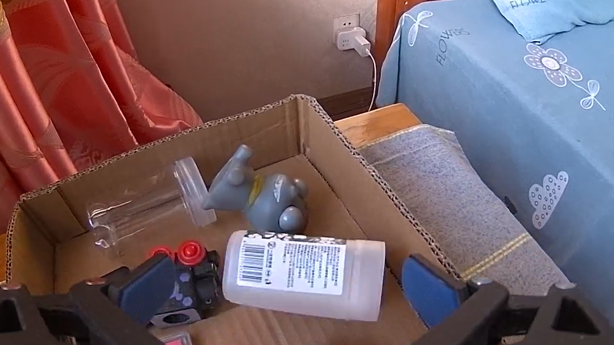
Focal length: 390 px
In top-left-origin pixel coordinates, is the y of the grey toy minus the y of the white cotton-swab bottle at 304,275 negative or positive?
negative

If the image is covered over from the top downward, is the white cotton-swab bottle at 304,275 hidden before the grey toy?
no

